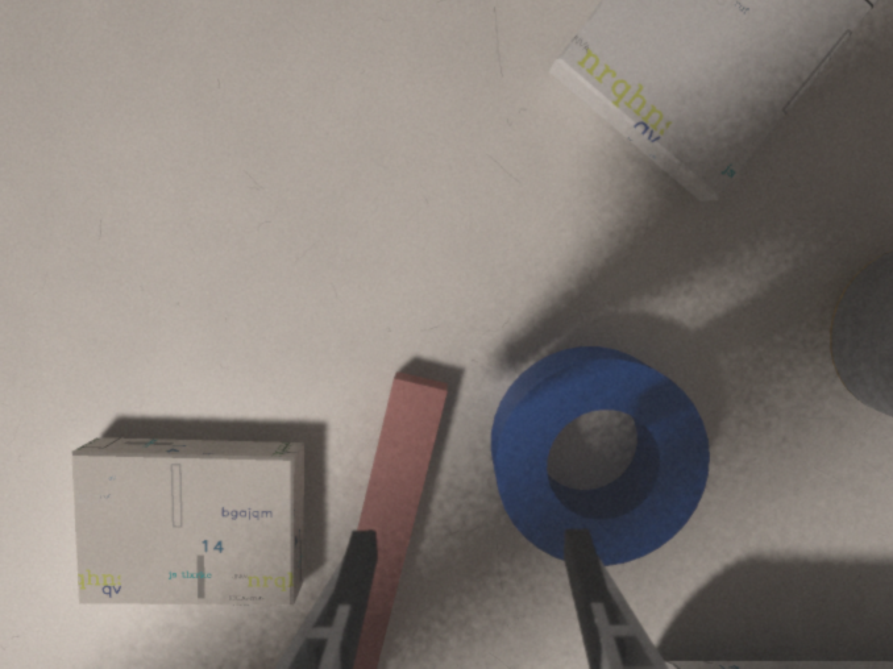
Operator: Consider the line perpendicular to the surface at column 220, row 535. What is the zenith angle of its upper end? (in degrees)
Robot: about 0°
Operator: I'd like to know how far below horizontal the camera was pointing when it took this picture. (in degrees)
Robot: about 80°
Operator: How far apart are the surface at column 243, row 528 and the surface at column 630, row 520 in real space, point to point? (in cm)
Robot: about 11.0 cm
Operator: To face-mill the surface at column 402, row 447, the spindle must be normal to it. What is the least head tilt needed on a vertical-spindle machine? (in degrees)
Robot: about 0°
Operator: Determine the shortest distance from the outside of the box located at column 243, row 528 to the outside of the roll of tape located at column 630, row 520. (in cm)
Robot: about 5.7 cm
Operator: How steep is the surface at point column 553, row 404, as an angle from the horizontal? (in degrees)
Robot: about 0°
